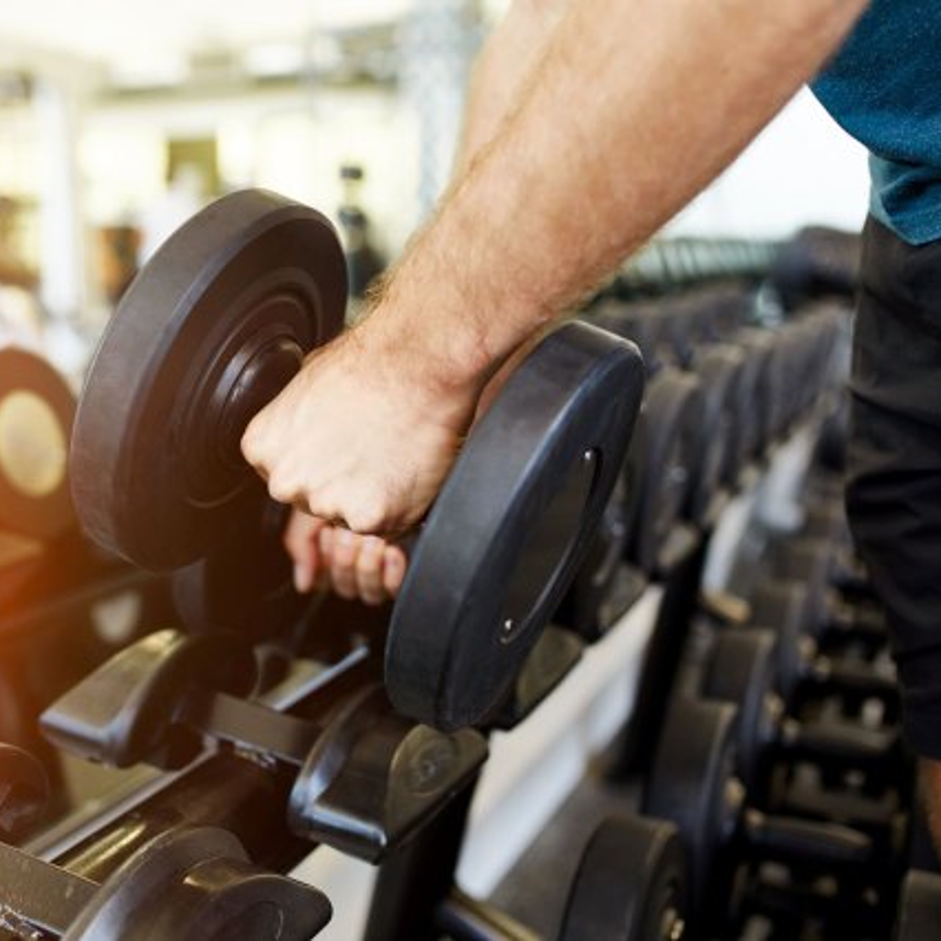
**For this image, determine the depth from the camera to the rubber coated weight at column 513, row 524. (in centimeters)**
66.2 cm.

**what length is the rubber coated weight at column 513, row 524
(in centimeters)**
That's around 17.5 cm.

